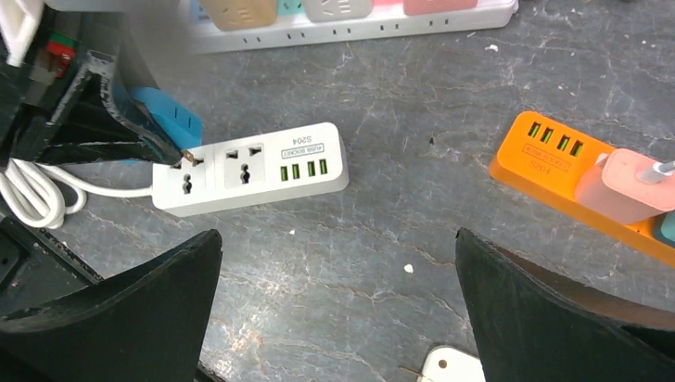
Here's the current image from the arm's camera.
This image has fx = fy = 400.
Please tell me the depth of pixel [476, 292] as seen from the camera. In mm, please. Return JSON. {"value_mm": 127}
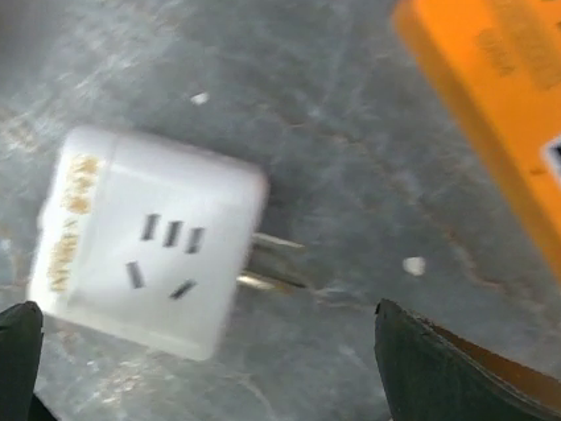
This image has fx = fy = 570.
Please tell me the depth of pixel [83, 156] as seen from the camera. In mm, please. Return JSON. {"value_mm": 148}
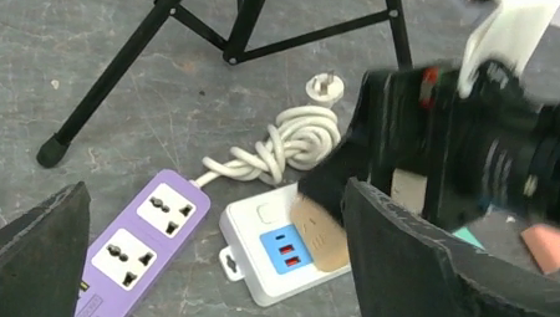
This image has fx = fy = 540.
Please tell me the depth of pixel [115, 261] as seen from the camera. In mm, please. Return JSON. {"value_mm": 362}
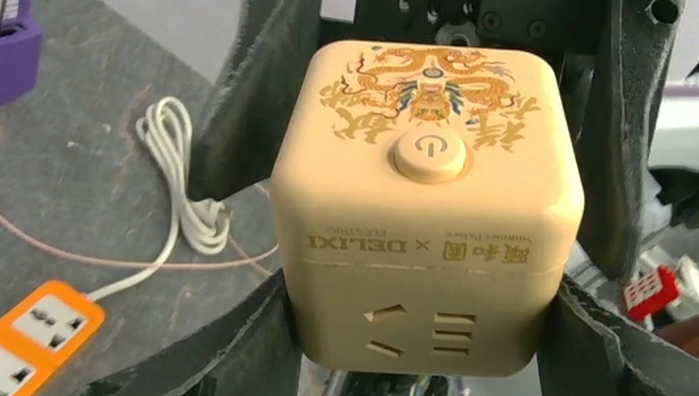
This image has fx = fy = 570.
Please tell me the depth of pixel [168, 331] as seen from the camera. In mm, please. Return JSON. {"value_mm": 500}
